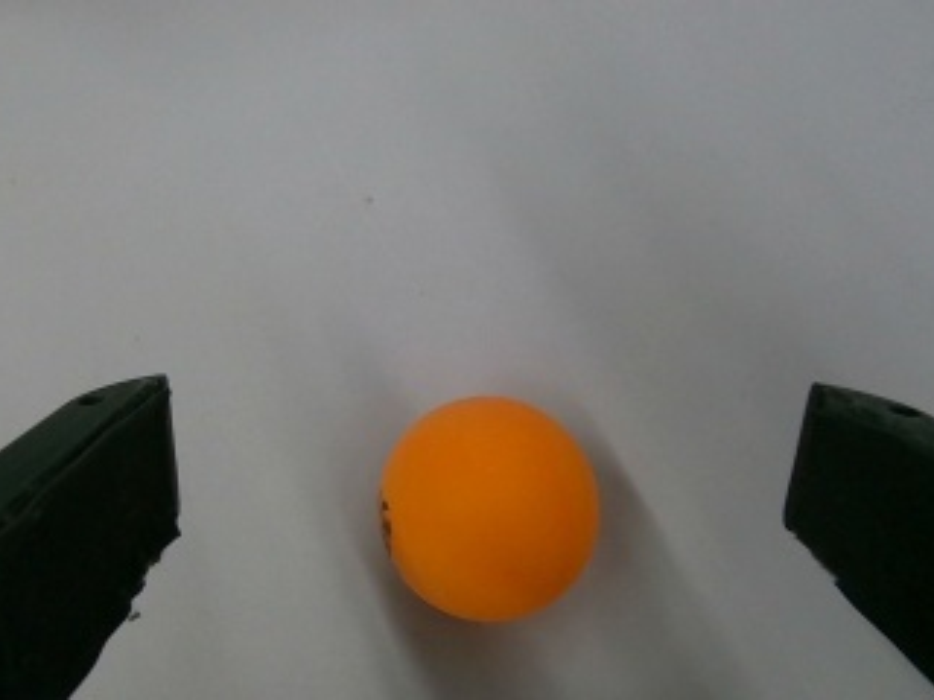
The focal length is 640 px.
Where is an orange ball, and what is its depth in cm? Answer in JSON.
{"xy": [488, 500], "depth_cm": 10.1}
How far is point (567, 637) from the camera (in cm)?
12.7
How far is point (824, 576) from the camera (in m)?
0.12
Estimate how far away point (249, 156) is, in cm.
17.4
